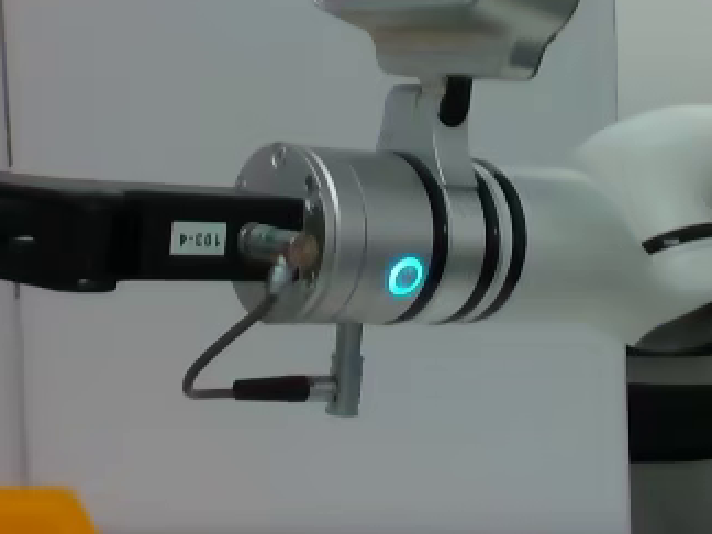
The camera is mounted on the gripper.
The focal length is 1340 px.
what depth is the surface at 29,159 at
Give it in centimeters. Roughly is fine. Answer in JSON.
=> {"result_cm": 89}
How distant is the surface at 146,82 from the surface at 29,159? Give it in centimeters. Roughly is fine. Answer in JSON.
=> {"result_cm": 10}
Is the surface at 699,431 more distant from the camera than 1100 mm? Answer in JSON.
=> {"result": true}
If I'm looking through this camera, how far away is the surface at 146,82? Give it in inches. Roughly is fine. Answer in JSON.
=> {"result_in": 34}
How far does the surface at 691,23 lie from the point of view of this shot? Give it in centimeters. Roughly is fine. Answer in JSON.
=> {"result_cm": 251}
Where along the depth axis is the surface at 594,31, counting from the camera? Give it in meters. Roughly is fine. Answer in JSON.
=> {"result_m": 0.78}
